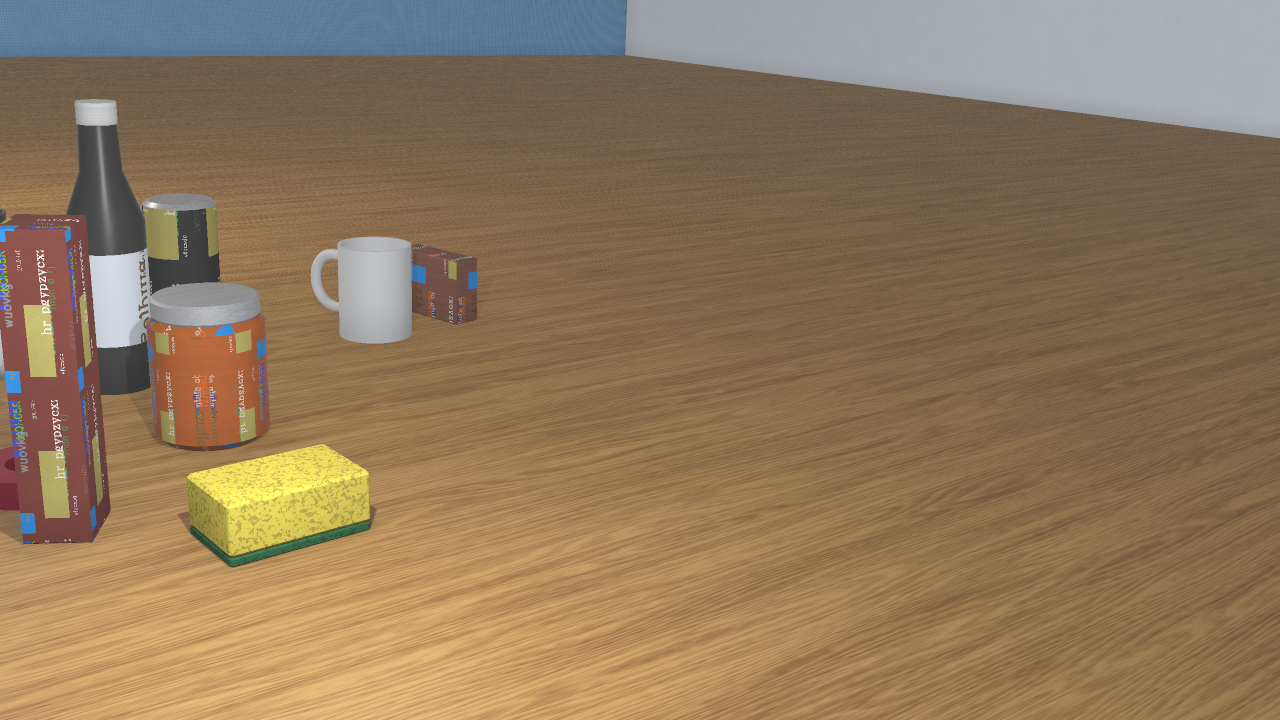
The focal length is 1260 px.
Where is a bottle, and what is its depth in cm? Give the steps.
Location: (113, 250)
Edges: (82, 100), (139, 390)
Size in the image = √((139 − 82)² + (390 − 100)²) = 296 px
Real size ≈ 23.3 cm
Depth = focal length × real size / size in the image = 1260 × 23.3 / 296 = 99.2 cm
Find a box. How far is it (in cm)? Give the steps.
Location: (444, 284)
Edges: (444, 250), (444, 320)
Size in the image = 320 − 250 = 70 px
Real size ≈ 7.1 cm
Depth = focal length × real size / size in the image = 1260 × 7.1 / 70 = 127.8 cm
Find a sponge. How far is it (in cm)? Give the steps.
Location: (278, 504)
Edges: (192, 524), (369, 485)
Size in the image = √((369 − 192)² + (524 − 485)²) = 181 px
Real size ≈ 10.7 cm
Depth = focal length × real size / size in the image = 1260 × 10.7 / 181 = 74.5 cm
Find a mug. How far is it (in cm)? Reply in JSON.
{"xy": [370, 288], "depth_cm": 117.7}
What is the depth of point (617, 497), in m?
0.869
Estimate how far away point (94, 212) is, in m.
0.982
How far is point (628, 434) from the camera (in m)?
0.988
